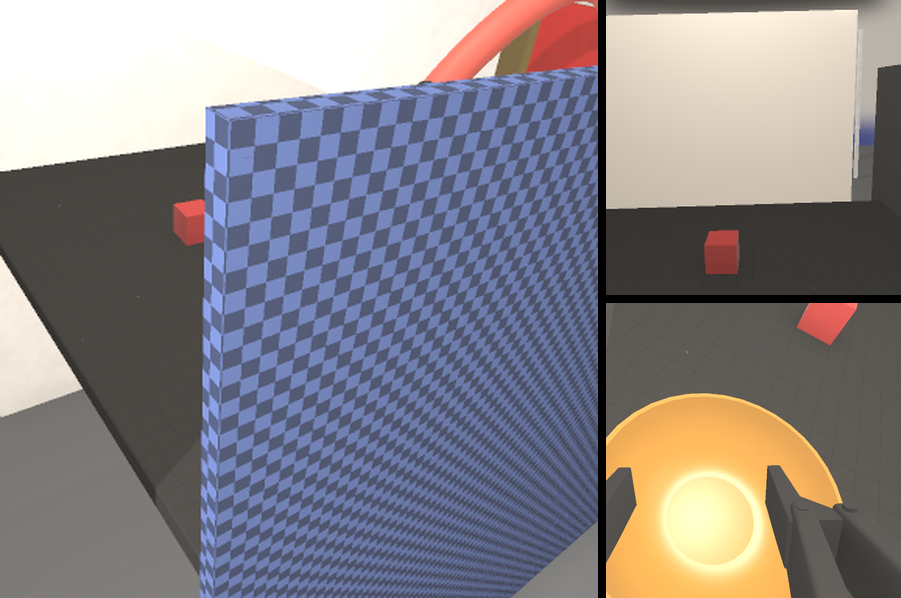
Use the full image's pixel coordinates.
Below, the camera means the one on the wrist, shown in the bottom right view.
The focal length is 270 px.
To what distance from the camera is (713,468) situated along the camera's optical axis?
19.8 cm

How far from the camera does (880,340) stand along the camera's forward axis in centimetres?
41.5

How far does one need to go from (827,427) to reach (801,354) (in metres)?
0.106

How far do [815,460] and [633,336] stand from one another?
0.663 feet

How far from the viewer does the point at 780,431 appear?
0.196m

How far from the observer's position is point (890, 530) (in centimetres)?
23.6

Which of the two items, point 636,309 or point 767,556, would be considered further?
point 636,309

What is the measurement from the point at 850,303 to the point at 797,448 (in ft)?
0.743

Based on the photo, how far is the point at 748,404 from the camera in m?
0.190

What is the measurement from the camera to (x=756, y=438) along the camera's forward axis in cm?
20.2

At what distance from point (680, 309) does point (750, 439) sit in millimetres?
189

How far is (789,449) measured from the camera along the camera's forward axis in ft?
0.649

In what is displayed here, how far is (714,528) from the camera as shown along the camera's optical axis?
0.176 m

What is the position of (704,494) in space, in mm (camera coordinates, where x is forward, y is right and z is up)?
(185, -35, -31)

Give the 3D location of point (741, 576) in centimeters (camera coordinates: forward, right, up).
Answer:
(16.6, -0.8, -7.9)
